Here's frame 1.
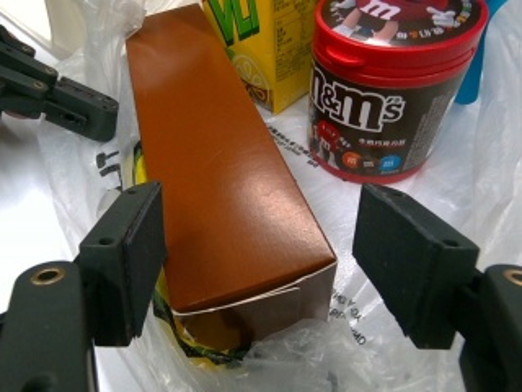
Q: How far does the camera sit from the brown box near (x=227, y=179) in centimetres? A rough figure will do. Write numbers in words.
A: Twelve centimetres.
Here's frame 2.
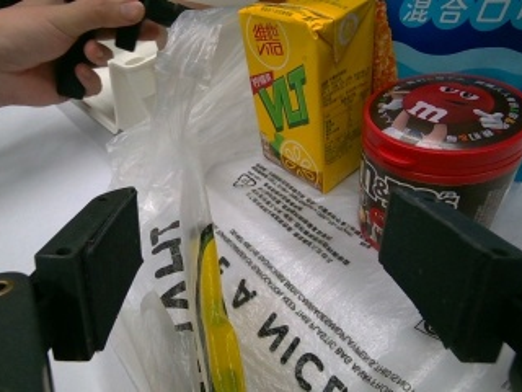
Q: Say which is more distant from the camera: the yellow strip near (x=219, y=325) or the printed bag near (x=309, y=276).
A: The printed bag.
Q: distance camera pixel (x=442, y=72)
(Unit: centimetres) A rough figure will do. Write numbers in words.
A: Eighteen centimetres.
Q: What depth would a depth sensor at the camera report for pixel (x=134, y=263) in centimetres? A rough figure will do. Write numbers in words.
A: Ten centimetres.
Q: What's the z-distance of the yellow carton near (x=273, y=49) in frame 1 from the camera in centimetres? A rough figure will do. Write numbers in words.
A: Nineteen centimetres.
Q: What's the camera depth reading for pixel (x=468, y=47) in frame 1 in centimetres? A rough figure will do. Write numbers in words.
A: Fourteen centimetres.
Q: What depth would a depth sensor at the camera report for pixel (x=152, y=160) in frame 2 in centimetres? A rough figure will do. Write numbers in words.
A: Twenty-three centimetres.
